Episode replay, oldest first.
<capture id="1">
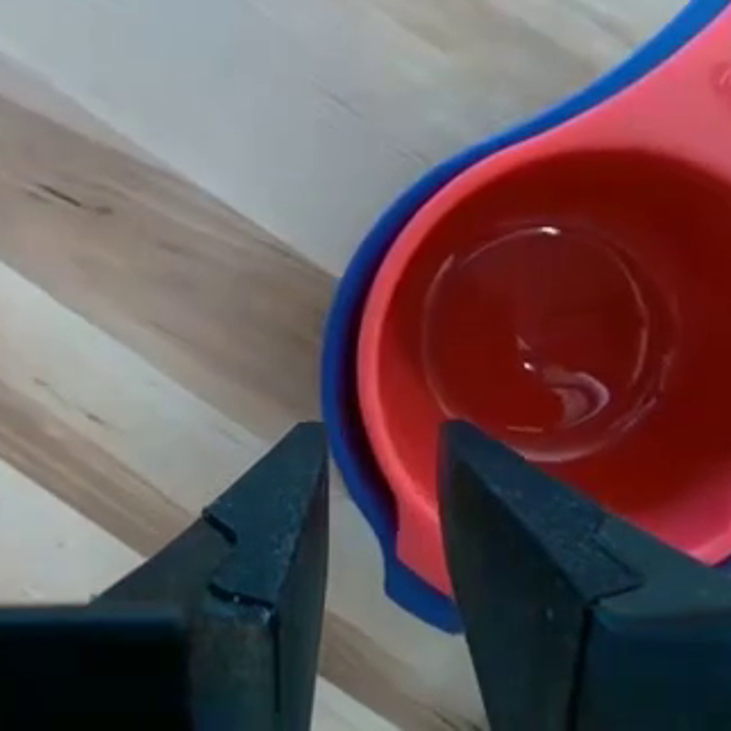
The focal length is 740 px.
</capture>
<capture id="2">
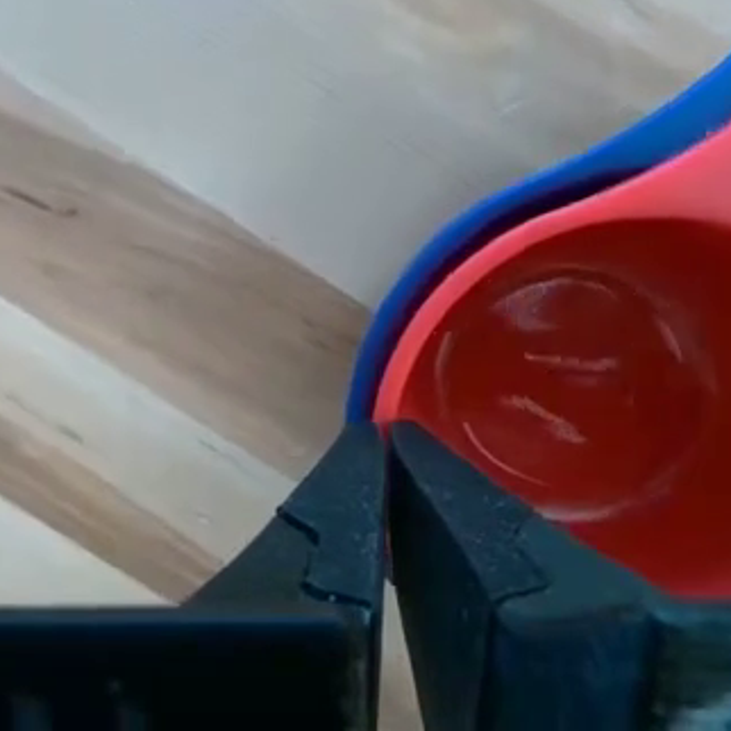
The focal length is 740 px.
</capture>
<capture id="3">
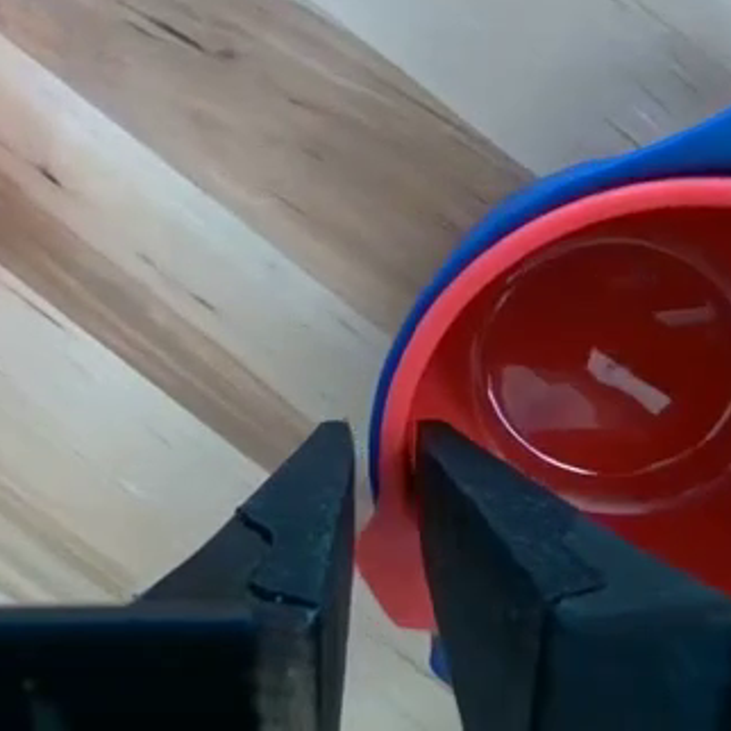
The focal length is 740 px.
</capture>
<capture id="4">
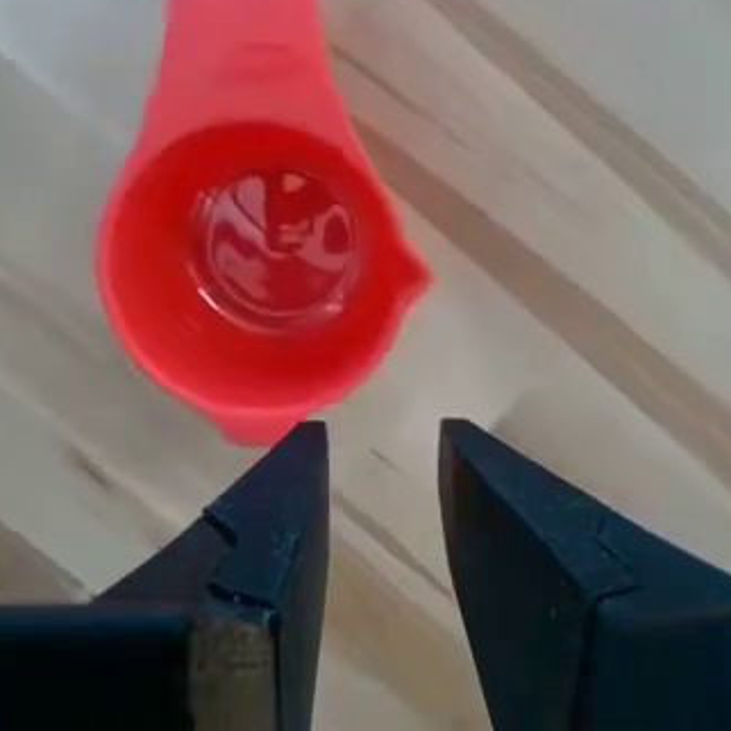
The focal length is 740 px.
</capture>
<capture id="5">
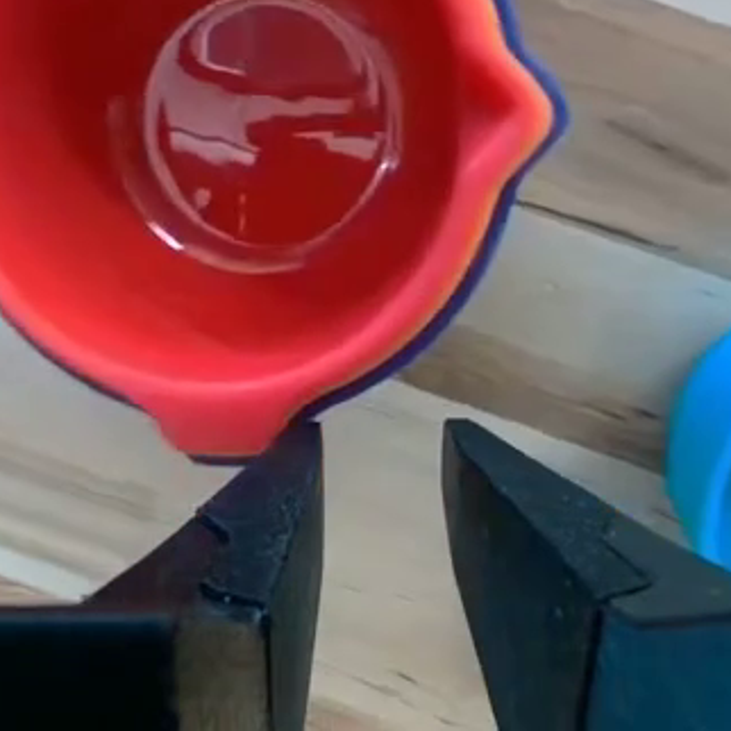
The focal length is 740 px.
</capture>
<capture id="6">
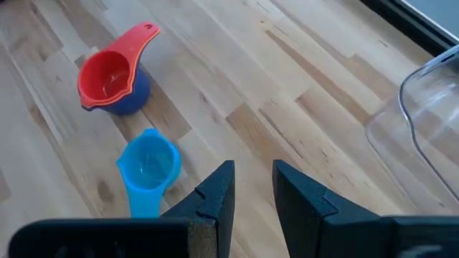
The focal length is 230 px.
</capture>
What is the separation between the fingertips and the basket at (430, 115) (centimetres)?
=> 31.0
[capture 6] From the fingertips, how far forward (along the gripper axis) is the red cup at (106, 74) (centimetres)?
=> 24.5
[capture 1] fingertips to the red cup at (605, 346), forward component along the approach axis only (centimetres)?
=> 5.3
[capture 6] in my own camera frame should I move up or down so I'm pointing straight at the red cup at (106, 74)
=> up
